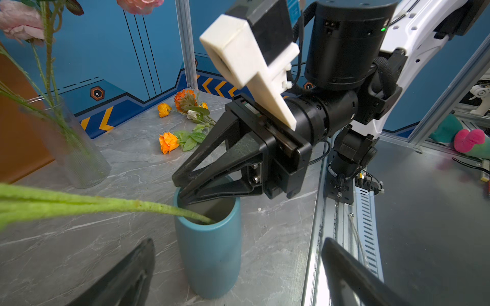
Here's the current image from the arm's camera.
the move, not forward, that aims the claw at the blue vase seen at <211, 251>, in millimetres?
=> left: 27 mm, down: 85 mm
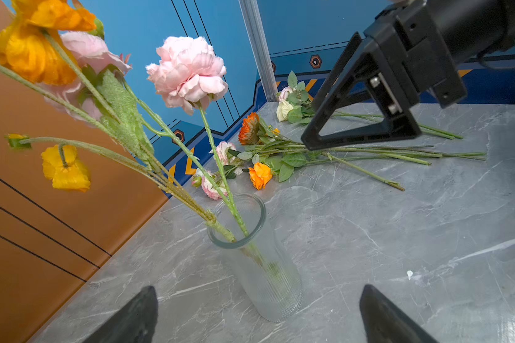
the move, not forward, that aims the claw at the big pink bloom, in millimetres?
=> left: 64 mm, up: 82 mm
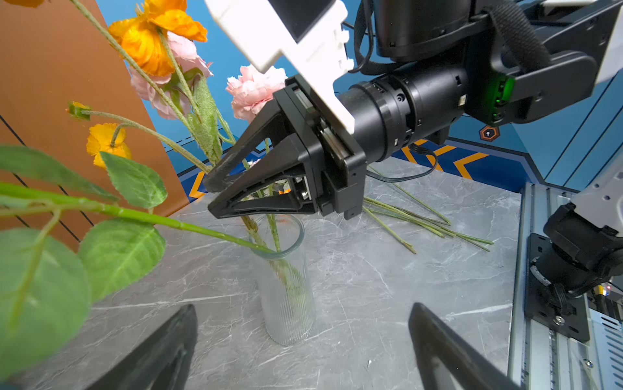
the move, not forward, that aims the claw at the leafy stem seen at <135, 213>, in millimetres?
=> left: 95 mm, up: 20 mm
